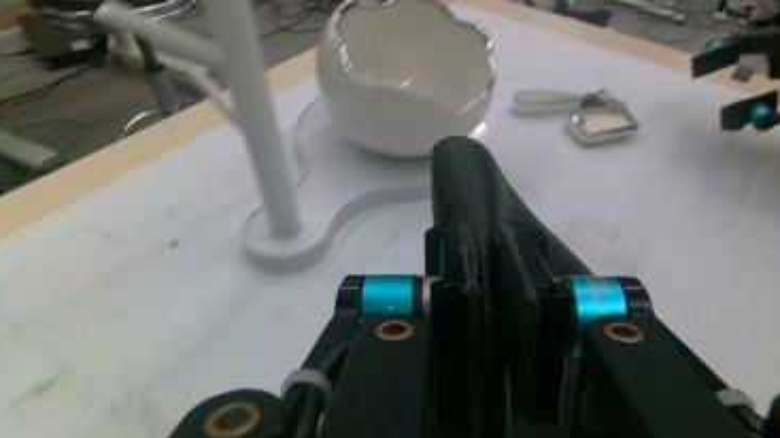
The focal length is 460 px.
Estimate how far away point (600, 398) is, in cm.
7.0
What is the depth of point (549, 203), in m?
0.368
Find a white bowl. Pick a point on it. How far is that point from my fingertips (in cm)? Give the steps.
Where the fingertips would meet: pixel (481, 285), depth ≈ 11.4 cm
White bowl: pixel (407, 66), depth ≈ 36.1 cm
Ahead = object depth − fingertip depth = 36.1 − 11.4 = 24.7 cm
Right of the fingertips ≈ -3.7 cm
Down from the fingertips ≈ -15.5 cm
Total distance = √(ahead² + right² + down²) = √(24.7² + (-3.7)² + (-15.5)²) = 29.4 cm
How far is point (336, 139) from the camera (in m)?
0.384
